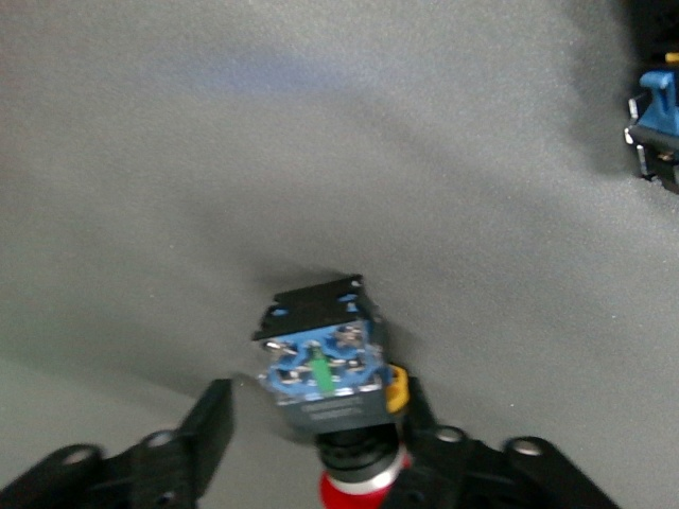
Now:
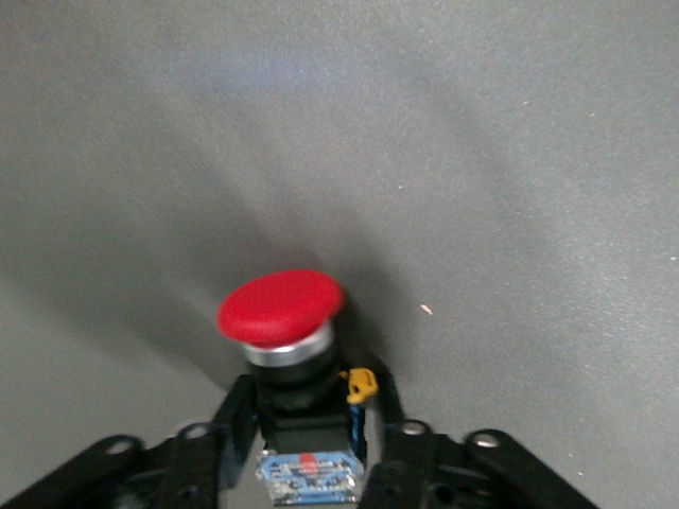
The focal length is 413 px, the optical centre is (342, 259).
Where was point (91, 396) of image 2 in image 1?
[333, 244]
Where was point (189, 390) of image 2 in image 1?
[459, 176]
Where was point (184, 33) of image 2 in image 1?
out of view
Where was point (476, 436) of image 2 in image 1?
on the gripper
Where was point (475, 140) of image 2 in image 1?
out of view
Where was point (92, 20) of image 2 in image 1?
out of view
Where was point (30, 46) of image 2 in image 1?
out of view
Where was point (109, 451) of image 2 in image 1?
on the gripper
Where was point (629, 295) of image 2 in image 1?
out of view
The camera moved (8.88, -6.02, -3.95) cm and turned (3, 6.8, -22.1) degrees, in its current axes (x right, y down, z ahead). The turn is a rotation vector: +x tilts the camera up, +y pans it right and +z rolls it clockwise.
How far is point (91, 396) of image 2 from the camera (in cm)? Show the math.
Same point in image 1: (333, 244)
Lens distortion: small
Corrected for the turn = (333, 244) rotated by (-3, -6.8, 22.1) degrees = (287, 253)
Shift in x = 287 - 91 = 196 px
Pixels from centre = 287 - 342 = -55 px
Depth = (focal length * move right - pixels from centre * move ahead) / shift = (413 * 8.88 - (-55) * (-3.95)) / 196 = (3667.44 - 217.25) / 196 = 3450.19 / 196 = 17.6 cm
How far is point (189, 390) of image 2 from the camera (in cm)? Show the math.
Same point in image 1: (459, 176)
Lens distortion: small
Corrected for the turn = (459, 176) rotated by (-3, -6.8, 22.1) degrees = (426, 239)
Shift in x = 426 - 189 = 237 px
Pixels from centre = 426 - 342 = 84 px
Depth = (focal length * move right - pixels from centre * move ahead) / shift = (413 * 8.88 - 84 * (-3.95)) / 237 = (3667.44 - (-331.8)) / 237 = 3999.24 / 237 = 16.9 cm
